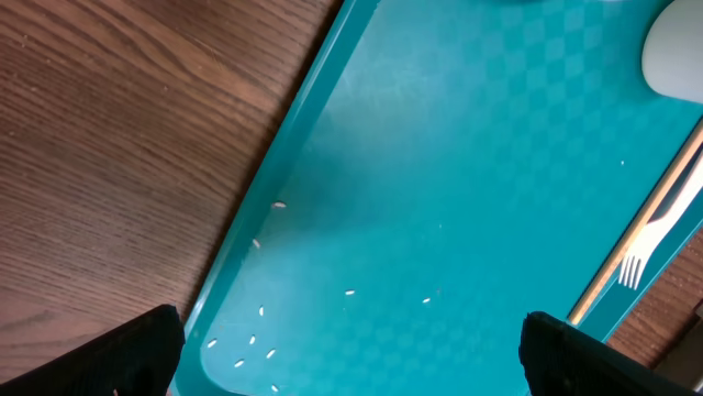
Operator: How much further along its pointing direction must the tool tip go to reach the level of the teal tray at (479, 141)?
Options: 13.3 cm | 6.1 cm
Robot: 13.3 cm
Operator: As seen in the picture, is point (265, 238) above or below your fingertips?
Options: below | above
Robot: above
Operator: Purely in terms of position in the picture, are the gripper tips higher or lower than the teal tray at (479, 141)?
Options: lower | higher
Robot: lower
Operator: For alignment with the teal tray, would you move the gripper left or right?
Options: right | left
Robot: right
